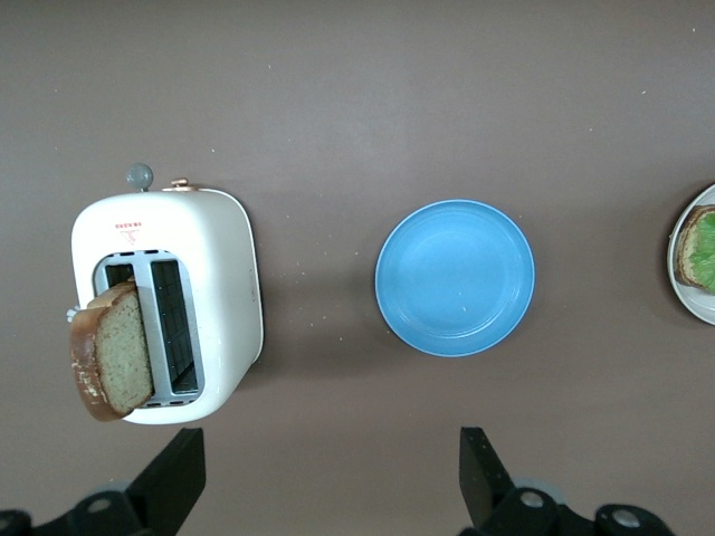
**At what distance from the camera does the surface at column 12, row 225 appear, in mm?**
It's about 539 millimetres away.

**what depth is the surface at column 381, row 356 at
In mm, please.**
Somewhere near 577 millimetres.

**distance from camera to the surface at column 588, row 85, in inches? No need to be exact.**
20 inches from the camera.

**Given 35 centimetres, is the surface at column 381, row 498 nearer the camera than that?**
no

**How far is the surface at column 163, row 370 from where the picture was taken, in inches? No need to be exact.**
16 inches from the camera.

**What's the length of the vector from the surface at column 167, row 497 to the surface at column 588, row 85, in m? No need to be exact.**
Somewhere around 0.59 metres.

